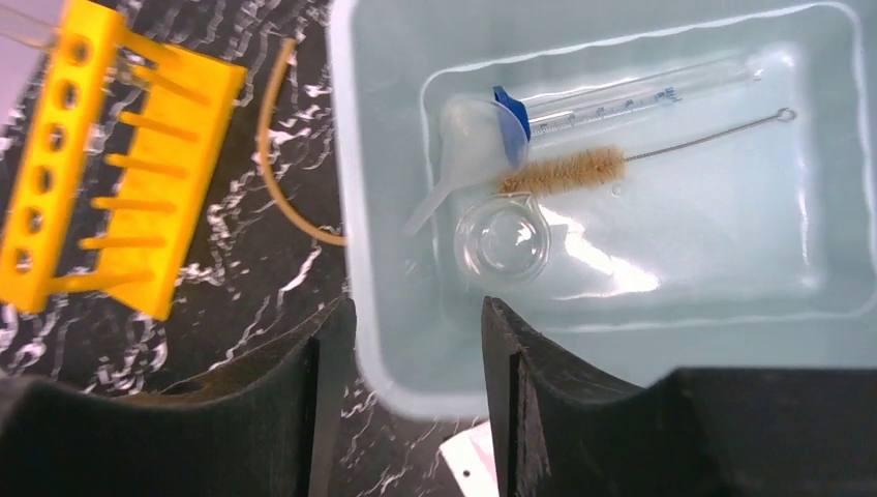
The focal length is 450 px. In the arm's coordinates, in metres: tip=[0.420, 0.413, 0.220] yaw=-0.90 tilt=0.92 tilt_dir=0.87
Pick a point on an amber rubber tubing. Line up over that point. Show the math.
Amber rubber tubing: at (324, 237)
Going straight down, the gripper lands at: (489, 281)
Gap right in the image ≈ -0.135 m
Gap up in the image ≈ 0.034 m
Image right, in the arm's axes = (cos(yaw), sin(yaw)) = (cos(-0.90), sin(-0.90)) = (0.622, -0.783)
Image up, in the arm's axes = (-sin(yaw), cos(yaw)) = (0.783, 0.622)
Move = gap right × image right + gap up × image up = -0.135 × (0.622, -0.783) + 0.034 × (0.783, 0.622) = (-0.057, 0.127) m
Goal = tip + move = (0.420, 0.413) + (-0.057, 0.127) = (0.363, 0.540) m
Distance to move = √((-0.057)² + 0.127²) = 0.139 m
Lined up to begin with (within 0.02 m)? 0.139 ≥ 0.02, so no
